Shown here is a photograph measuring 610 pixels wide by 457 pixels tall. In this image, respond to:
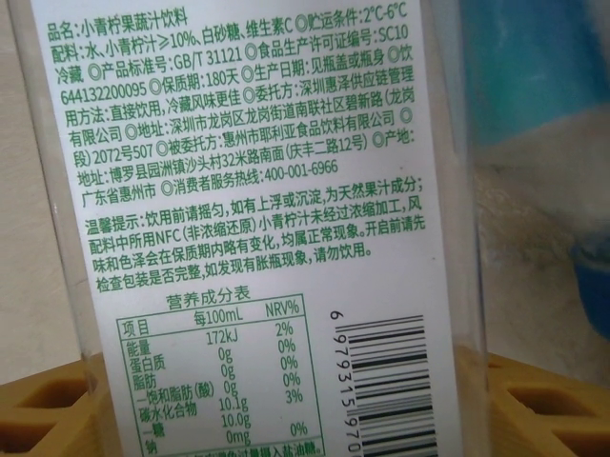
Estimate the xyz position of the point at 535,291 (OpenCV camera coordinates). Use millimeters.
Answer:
(71, 20, 114)

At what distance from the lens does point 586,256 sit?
107mm

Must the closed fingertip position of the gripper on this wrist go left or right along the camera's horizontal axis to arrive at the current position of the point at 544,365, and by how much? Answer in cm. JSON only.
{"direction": "right", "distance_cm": 7.5}

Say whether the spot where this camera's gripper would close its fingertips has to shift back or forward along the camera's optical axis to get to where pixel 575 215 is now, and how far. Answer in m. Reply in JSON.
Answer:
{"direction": "forward", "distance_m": 0.018}

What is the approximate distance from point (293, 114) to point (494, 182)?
0.274 feet

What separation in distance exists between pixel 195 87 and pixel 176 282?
0.089 ft

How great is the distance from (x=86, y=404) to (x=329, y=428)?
0.134 feet

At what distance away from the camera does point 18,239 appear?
115mm

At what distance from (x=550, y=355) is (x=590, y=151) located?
63 mm

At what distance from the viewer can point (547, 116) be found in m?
0.10

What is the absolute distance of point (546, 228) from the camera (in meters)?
0.11

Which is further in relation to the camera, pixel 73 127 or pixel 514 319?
pixel 514 319

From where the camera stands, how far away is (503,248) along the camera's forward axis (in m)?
0.11

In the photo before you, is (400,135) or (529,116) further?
(529,116)

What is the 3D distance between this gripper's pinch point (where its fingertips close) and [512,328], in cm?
6.8

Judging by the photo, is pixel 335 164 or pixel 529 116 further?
pixel 529 116

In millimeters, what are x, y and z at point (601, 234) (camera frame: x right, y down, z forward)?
(88, 3, 109)

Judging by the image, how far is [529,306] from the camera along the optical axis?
0.11 m

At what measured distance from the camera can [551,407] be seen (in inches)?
2.65

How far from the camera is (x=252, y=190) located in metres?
0.05

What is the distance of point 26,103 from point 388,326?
0.397 feet

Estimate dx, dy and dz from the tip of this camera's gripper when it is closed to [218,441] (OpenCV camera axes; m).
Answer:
(-0.013, -0.002, -0.039)

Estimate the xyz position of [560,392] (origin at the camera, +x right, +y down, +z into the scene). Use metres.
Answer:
(0.046, 0.030, 0.067)

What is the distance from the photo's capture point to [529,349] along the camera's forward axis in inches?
4.55
